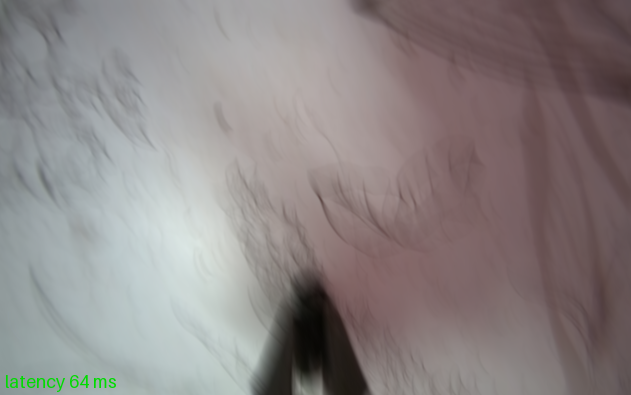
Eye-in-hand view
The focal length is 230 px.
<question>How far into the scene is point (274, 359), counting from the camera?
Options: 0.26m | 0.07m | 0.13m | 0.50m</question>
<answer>0.07m</answer>
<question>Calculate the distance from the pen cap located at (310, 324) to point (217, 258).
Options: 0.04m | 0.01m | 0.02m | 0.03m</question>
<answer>0.04m</answer>
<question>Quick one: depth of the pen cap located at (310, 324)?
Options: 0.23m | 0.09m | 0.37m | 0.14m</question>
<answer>0.09m</answer>
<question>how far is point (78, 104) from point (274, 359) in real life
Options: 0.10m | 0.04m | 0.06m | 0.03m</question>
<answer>0.10m</answer>
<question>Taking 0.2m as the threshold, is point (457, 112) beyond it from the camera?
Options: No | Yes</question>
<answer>No</answer>
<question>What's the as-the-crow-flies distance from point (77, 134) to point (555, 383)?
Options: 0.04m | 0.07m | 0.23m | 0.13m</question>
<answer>0.23m</answer>
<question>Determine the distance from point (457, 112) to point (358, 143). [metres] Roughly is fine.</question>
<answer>0.04m.</answer>
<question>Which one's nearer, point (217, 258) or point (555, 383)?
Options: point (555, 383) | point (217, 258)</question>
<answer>point (217, 258)</answer>
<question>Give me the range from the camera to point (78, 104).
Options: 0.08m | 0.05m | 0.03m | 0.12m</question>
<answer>0.08m</answer>
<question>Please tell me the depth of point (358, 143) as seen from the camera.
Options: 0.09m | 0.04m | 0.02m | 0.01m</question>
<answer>0.09m</answer>
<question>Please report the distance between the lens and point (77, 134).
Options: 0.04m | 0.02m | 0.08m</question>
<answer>0.08m</answer>
